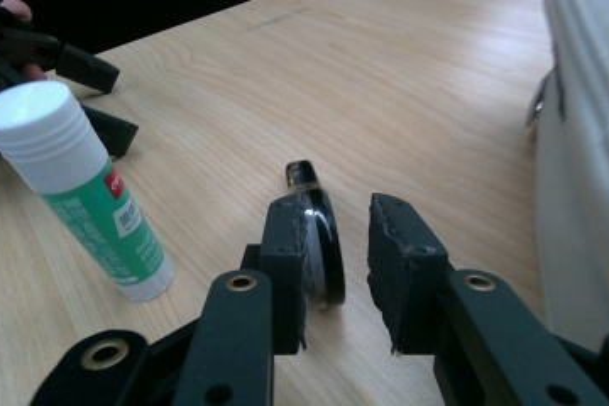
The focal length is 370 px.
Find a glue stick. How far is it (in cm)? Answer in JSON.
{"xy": [76, 181], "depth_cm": 11.6}
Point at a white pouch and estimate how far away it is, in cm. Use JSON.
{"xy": [601, 153], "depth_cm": 9.5}
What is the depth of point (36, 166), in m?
0.11
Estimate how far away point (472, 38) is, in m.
0.33
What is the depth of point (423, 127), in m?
0.24
